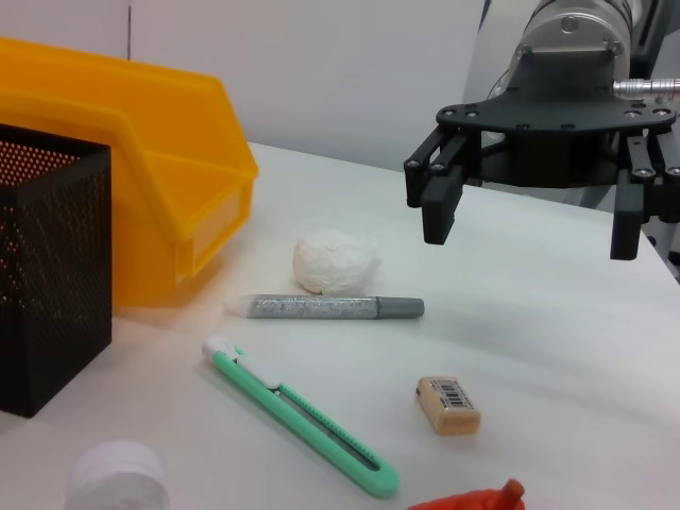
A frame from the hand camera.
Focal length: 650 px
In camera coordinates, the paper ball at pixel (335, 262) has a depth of 17.7 inches.
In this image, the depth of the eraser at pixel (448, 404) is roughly 13.0 inches.
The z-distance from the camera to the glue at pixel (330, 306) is 16.2 inches.
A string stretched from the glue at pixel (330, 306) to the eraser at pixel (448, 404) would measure 4.4 inches.
